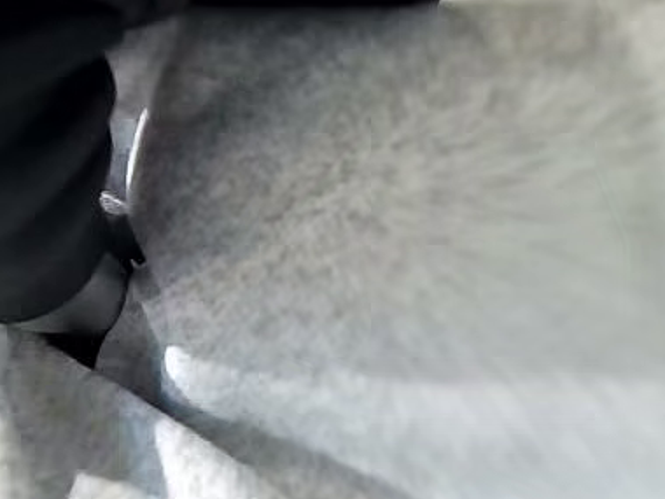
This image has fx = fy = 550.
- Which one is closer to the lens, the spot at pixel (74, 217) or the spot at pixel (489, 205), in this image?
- Pretty sure it's the spot at pixel (74, 217).
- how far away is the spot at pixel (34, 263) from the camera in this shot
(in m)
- Its depth is about 0.061 metres.
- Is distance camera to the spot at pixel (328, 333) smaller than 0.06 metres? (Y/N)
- N.
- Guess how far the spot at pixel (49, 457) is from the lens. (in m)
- Roughly 0.070 metres.
